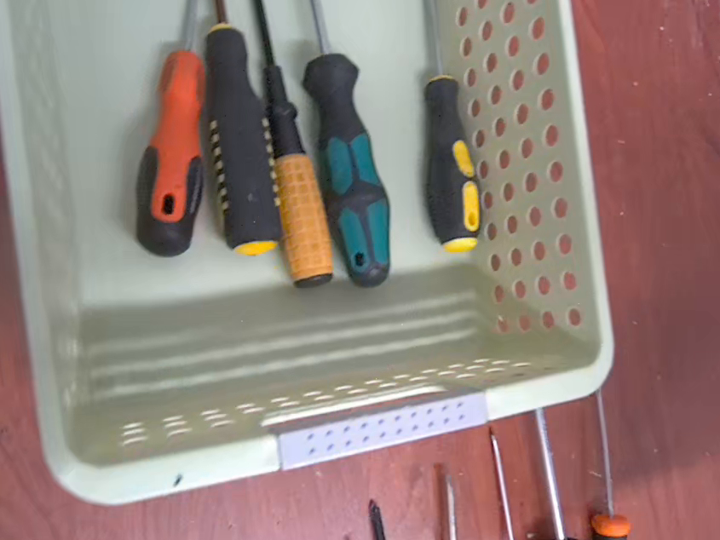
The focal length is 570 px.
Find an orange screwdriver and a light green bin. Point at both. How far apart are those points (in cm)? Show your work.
Orange screwdriver: at (172, 161), depth ~ 23.6 cm
Light green bin: at (206, 374), depth ~ 25.6 cm
Gap across the image ~ 8.5 cm
Depth gap = 25.6 - 23.6 = 2.0 cm
Straight-line distance = sqrt(gap across the image**2 + depth gap**2) = sqrt(8.5**2 + 2.0**2) = 8.7 cm
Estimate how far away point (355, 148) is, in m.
0.264
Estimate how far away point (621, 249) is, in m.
0.351
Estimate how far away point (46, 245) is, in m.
0.182
